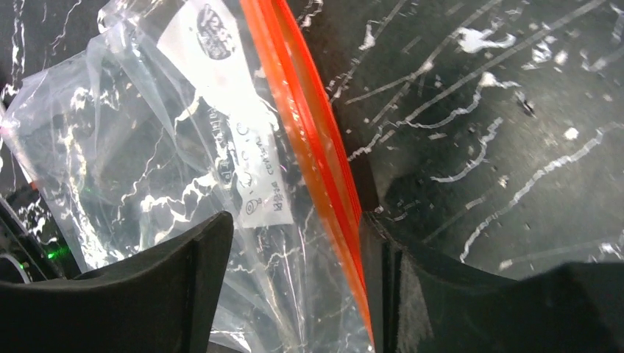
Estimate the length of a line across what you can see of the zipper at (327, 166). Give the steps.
Real size ≈ 2.4 cm
Endpoints: (303, 175), (346, 160)
Apparent size = √((346 − 303)² + (175 − 160)²) = 46 px
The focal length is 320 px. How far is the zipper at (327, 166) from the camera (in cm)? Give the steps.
Depth = focal length × real size ÷ apparent size = 320 × 2.4 ÷ 46 = 16.7 cm
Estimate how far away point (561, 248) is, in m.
0.141
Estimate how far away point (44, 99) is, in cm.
28.3
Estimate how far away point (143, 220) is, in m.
0.265
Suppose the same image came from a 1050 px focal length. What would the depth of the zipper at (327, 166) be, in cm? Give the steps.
Depth = focal length × real size ÷ apparent size = 1050 × 2.4 ÷ 46 = 54.8 cm
